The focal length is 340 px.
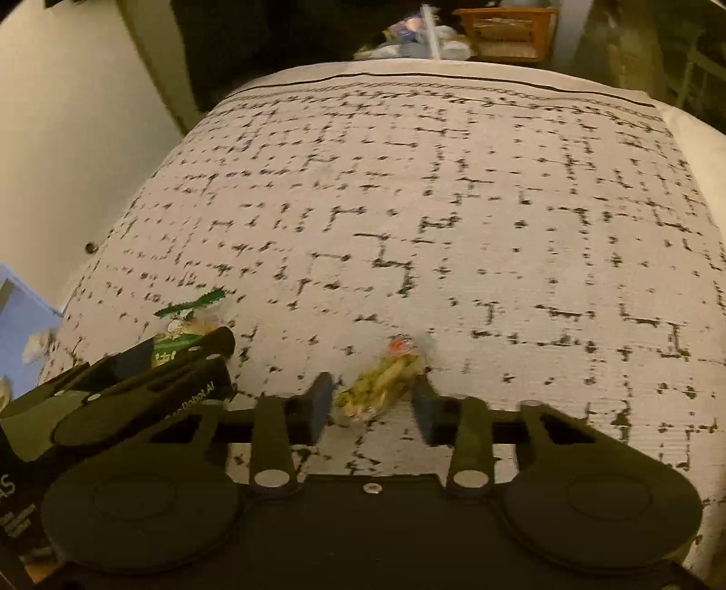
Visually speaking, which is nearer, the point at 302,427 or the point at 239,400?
the point at 302,427

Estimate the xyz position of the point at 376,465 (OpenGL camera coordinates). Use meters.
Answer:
(0.002, -0.079, -0.147)

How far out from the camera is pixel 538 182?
0.700 ft

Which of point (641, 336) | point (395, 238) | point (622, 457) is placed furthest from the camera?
point (395, 238)

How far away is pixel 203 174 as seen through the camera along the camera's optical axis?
0.300 metres

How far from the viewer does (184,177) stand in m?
0.307

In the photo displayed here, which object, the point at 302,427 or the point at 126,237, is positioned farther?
the point at 126,237

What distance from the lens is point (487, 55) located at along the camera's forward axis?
0.360 m

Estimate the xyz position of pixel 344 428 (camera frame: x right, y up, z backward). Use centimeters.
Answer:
(-1.4, -6.4, -16.1)

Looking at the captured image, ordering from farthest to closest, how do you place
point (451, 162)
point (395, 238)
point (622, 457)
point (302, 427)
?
1. point (451, 162)
2. point (395, 238)
3. point (302, 427)
4. point (622, 457)

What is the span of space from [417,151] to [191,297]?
207mm

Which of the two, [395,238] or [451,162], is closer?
[395,238]

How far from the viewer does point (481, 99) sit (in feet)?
0.920

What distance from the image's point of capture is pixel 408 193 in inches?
9.05

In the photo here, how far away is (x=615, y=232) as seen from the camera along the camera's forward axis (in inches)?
6.88

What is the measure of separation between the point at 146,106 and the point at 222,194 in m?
1.259

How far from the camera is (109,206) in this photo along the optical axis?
96.8cm

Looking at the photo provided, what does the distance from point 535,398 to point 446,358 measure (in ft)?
0.162

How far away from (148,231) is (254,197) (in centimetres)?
12.7

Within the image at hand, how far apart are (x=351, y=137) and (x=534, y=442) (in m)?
0.279

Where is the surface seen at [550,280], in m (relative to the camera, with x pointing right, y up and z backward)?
(0.100, 0.010, -0.172)

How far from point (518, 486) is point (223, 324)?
7.94 inches

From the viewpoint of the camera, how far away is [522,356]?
155 mm
